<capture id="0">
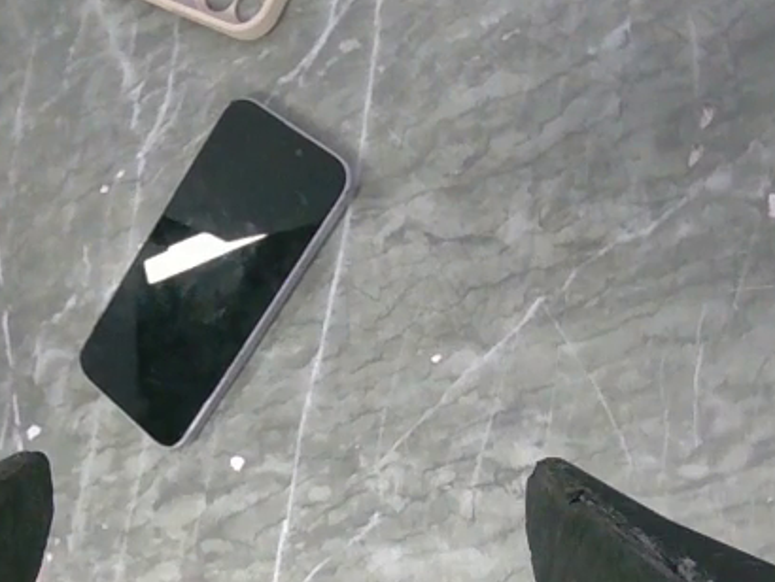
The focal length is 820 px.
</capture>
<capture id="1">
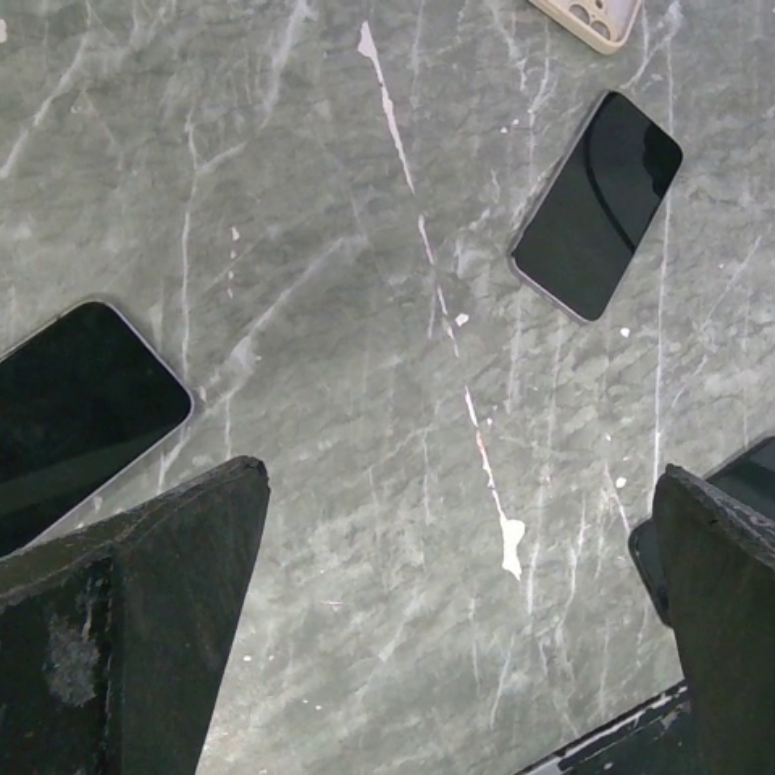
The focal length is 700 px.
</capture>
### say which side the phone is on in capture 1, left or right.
right

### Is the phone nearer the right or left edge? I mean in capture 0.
left

